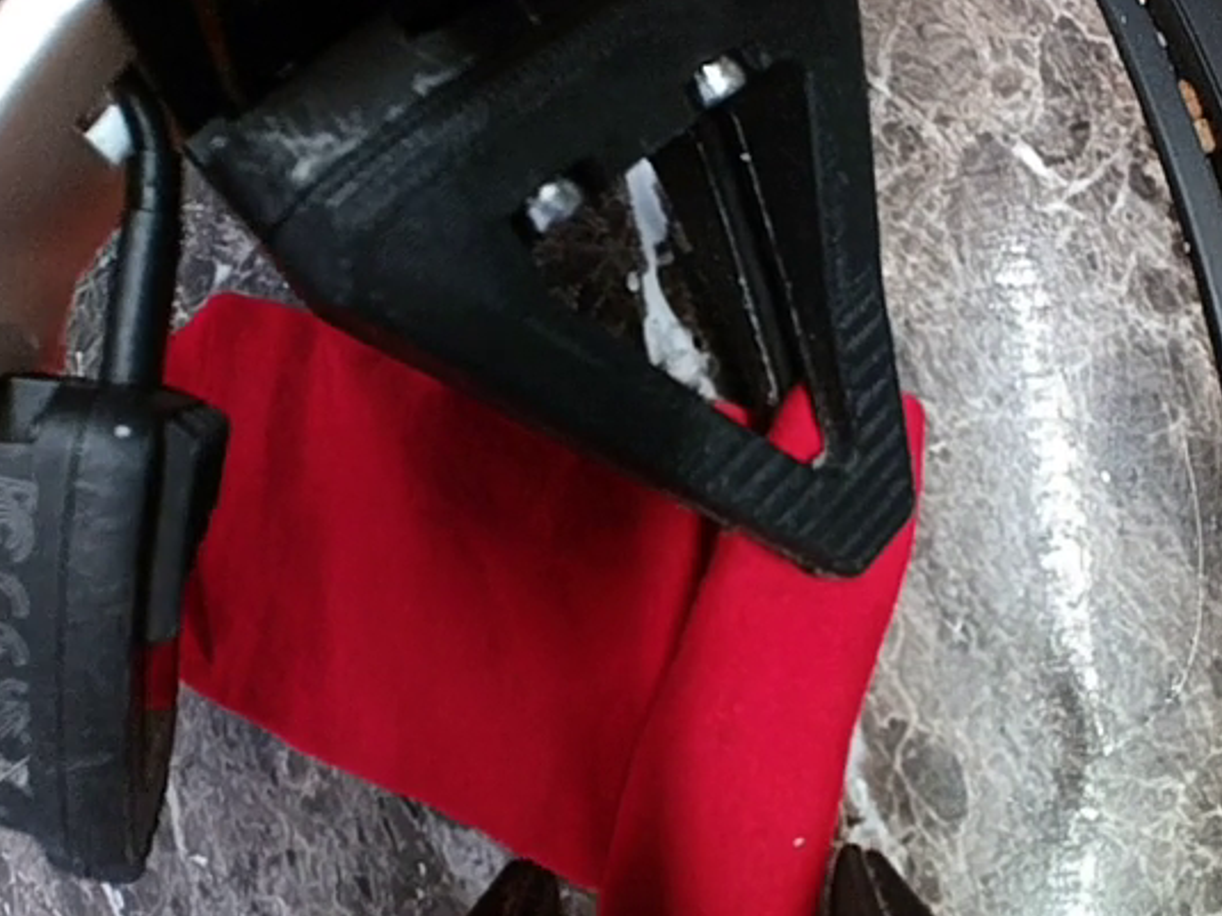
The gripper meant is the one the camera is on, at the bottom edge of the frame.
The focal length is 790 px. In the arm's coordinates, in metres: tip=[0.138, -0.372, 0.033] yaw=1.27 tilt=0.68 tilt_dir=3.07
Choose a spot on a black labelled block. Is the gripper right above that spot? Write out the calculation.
Black labelled block: pixel (69, 613)
Spot straight below the gripper: (695, 882)
Error right in the image: about -0.045 m
Error up in the image: about 0.031 m
Image right, in the arm's axes = (cos(yaw), sin(yaw)) = (cos(1.27), sin(1.27)) = (0.296, 0.955)
Image up, in the arm's axes = (-sin(yaw), cos(yaw)) = (-0.955, 0.296)
Move = error right * image right + error up * image up = -0.045 * (0.296, 0.955) + 0.031 * (-0.955, 0.296) = (-0.043, -0.034) m
New position = tip + move = (0.138, -0.372) + (-0.043, -0.034) = (0.095, -0.406) m
Distance to move = sqrt((-0.043)^2 + (-0.034)^2) = 0.055 m
Lined up (within 0.02 m)? 0.055 >= 0.02, so no
